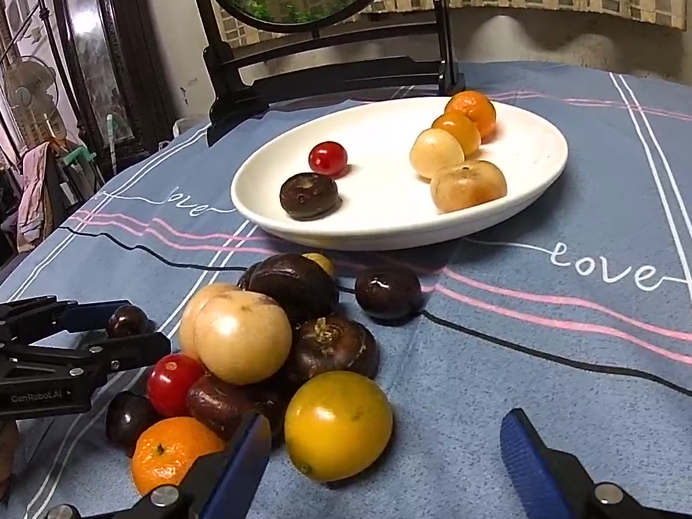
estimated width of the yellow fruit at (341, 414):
4 centimeters
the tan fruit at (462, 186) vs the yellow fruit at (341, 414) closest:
the yellow fruit
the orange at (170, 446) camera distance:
12 centimeters
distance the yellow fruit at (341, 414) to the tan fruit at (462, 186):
14 centimeters
